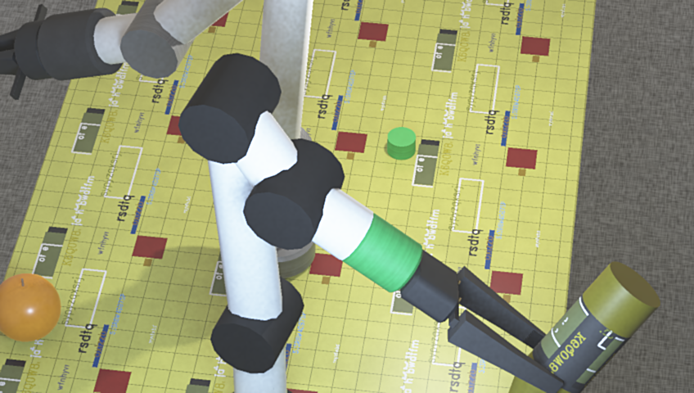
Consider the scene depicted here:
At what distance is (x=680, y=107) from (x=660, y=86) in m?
0.06

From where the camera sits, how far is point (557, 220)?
104.25 inches

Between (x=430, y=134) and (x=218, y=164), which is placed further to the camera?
(x=430, y=134)

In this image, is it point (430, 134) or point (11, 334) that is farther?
point (430, 134)

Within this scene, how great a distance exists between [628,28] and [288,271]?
165.7 centimetres

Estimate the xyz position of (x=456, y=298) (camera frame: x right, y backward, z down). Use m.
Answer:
(0.100, -2.118, 0.093)

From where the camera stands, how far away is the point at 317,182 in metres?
2.08

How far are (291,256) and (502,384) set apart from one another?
0.28 m

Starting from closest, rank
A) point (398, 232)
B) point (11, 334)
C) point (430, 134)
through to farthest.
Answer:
point (398, 232), point (11, 334), point (430, 134)

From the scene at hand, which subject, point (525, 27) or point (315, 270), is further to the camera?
point (525, 27)

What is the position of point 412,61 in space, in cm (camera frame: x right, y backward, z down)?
(8.0, -284.3, -16.6)

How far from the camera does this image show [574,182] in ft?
8.83

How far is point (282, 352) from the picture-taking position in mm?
2314

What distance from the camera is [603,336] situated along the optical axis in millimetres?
2126

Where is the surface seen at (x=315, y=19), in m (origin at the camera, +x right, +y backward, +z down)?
(-0.040, -2.900, -0.222)

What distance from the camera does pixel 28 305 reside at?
2.47m

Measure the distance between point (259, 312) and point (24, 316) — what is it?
33.9 cm

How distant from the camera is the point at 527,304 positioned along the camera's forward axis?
255.6 centimetres

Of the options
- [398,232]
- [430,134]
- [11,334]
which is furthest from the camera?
[430,134]

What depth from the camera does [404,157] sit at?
2716 mm

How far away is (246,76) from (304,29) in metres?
0.27

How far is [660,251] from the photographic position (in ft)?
12.12

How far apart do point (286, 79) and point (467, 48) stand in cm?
52.2
